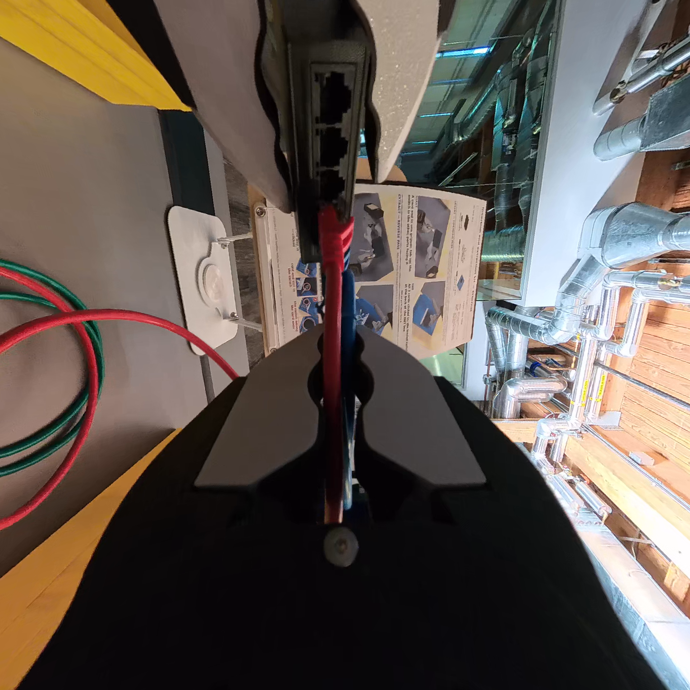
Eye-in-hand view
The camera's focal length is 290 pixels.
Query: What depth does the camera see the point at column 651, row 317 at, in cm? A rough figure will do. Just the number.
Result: 255
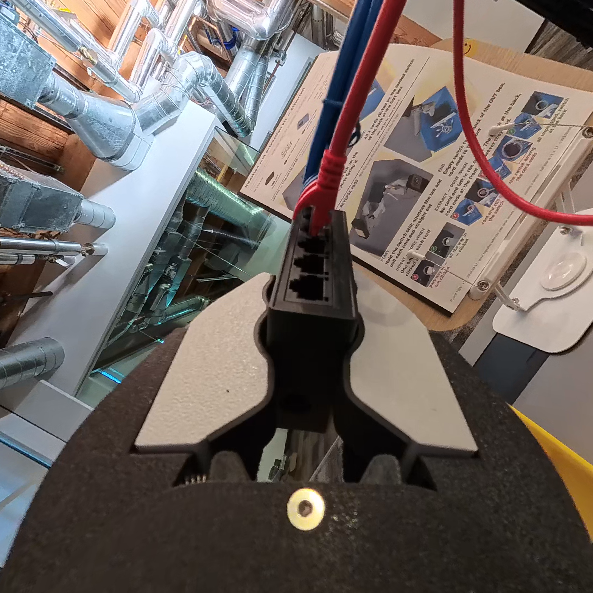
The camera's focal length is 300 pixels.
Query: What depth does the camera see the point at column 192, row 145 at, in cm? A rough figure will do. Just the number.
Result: 267
